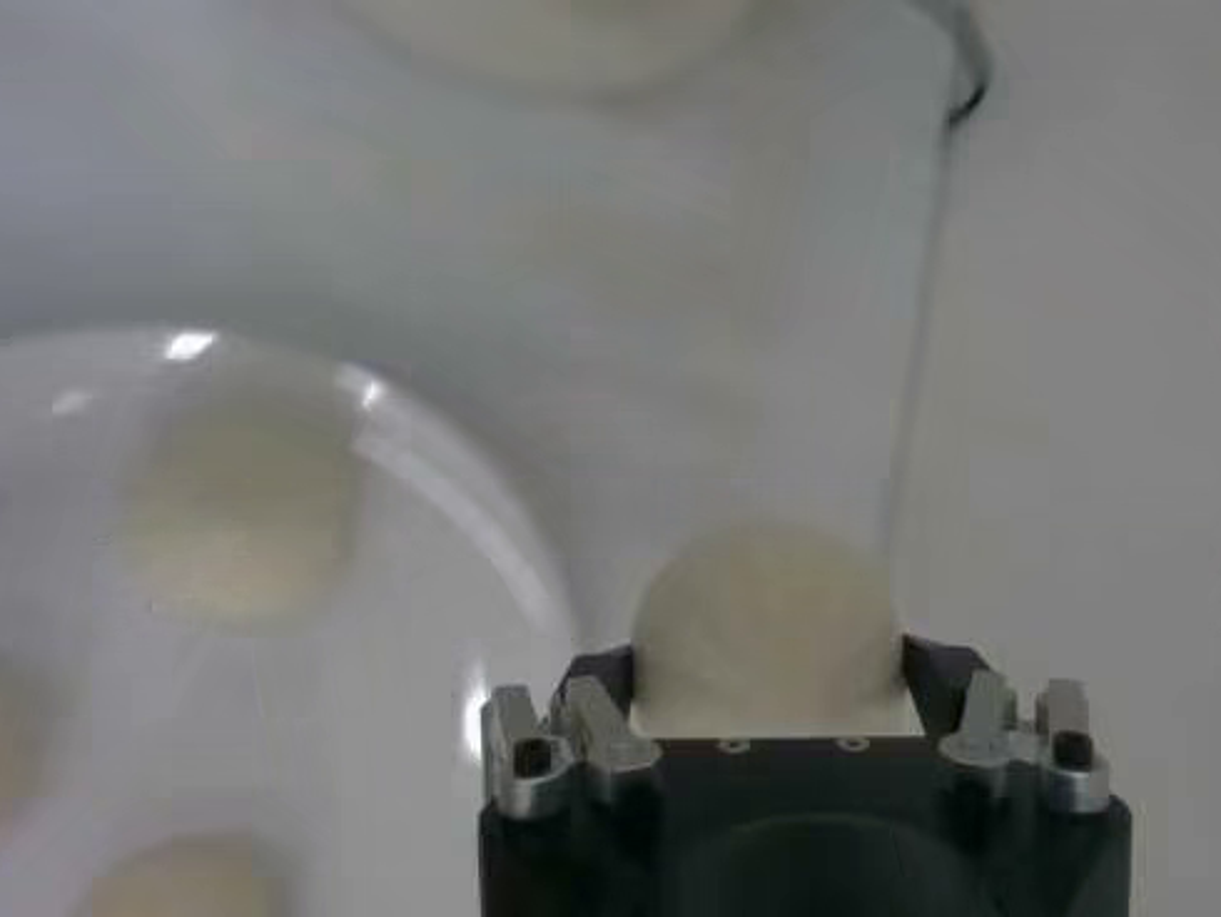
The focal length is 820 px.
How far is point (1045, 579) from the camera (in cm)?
54.6
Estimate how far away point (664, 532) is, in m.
0.422
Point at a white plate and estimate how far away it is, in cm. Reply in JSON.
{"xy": [295, 736], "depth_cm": 34.1}
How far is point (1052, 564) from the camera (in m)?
0.550
